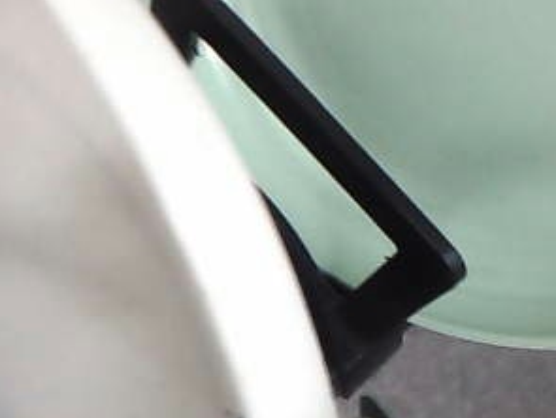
The distance from the camera to point (479,27) minus the distance to point (279,317) comes out to 142 mm.
The distance from the camera to point (196,42) minus the distance to point (100,225) comes out to 84 mm.
The distance from the camera to point (347,10) minus the distance to point (262,396) comes out to 165 mm.
The camera sees point (244,300) at a depth of 81 mm.
The distance of point (196,42) from point (479,27) is about 74 mm.
